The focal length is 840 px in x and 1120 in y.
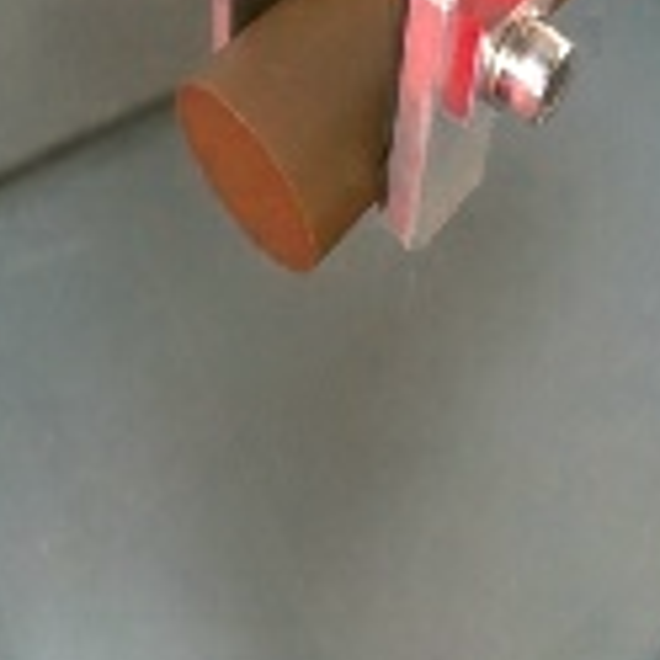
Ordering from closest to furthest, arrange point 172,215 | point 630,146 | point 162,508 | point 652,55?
point 162,508, point 172,215, point 630,146, point 652,55

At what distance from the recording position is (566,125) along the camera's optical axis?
0.324m

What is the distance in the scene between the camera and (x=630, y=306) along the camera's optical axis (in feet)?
0.957

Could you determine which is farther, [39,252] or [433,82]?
[39,252]

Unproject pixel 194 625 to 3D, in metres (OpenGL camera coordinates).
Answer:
(-0.038, -0.062, -0.233)

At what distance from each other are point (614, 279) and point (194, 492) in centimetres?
15.6

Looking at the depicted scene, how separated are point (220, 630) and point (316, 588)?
28mm

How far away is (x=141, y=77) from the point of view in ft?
0.978

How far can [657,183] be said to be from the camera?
0.316m

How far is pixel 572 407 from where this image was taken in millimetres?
273

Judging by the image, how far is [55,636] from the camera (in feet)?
0.750

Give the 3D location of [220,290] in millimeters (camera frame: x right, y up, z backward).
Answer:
(-37, 10, -279)

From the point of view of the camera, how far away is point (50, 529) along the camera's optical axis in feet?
0.789

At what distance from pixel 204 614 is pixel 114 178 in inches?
4.88

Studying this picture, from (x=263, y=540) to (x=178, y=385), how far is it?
0.047 m

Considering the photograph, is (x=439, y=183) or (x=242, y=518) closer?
(x=439, y=183)

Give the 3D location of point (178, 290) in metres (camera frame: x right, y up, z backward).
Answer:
(-0.051, 0.010, -0.278)

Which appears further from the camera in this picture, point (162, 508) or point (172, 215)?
point (172, 215)

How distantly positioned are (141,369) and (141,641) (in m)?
0.065

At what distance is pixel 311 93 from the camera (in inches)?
5.32

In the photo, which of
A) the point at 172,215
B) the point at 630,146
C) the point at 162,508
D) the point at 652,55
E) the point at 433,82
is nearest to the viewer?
the point at 433,82

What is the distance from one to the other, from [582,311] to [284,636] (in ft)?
0.433

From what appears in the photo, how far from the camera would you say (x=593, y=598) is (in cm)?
24.8
